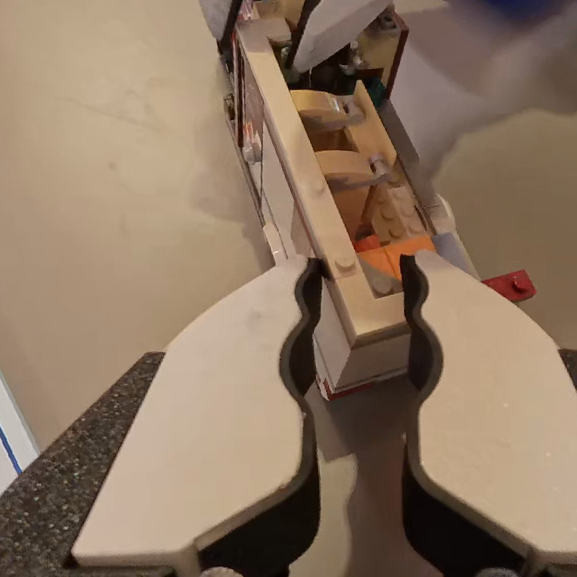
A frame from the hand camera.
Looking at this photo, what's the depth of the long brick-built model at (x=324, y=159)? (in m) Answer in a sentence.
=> The long brick-built model at (x=324, y=159) sits 0.151 m from the camera.
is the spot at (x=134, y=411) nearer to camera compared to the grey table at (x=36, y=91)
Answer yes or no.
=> yes
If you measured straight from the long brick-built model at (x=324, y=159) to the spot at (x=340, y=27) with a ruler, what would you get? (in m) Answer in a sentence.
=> A straight line from the long brick-built model at (x=324, y=159) to the spot at (x=340, y=27) would be 0.043 m long.
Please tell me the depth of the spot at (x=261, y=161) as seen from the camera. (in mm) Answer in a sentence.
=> Relative to the camera, the spot at (x=261, y=161) sits at a depth of 188 mm.
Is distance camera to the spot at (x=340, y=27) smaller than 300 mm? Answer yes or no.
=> yes
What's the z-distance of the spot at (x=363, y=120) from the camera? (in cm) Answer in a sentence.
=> From the viewpoint of this photo, the spot at (x=363, y=120) is 17.0 cm away.
